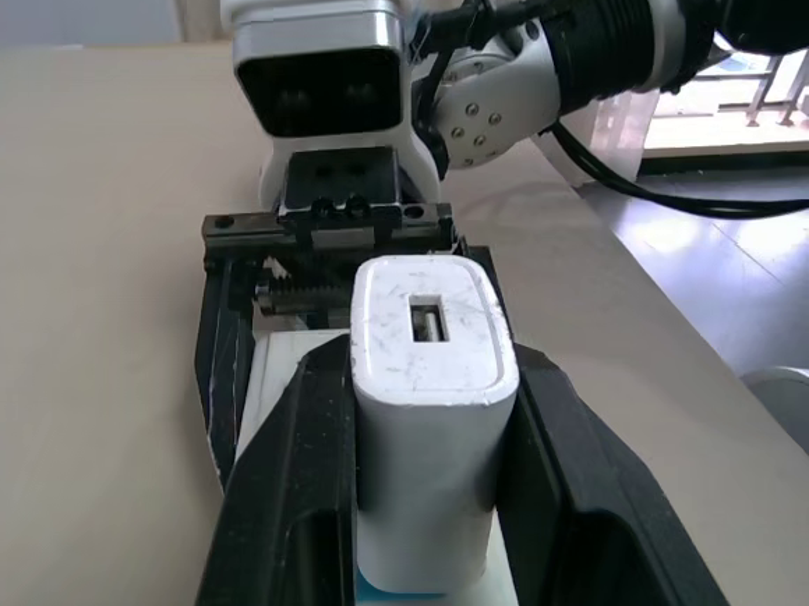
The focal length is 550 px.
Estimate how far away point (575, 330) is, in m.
0.218
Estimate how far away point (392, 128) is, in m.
0.166
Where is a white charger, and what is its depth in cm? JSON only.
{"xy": [433, 353], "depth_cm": 7.9}
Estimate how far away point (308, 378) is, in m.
0.081
